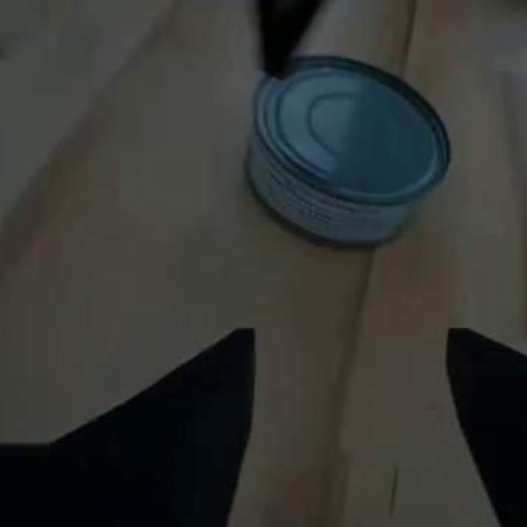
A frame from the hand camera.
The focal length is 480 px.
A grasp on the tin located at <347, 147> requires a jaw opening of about 77 millimeters.
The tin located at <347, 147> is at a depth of 192 millimeters.
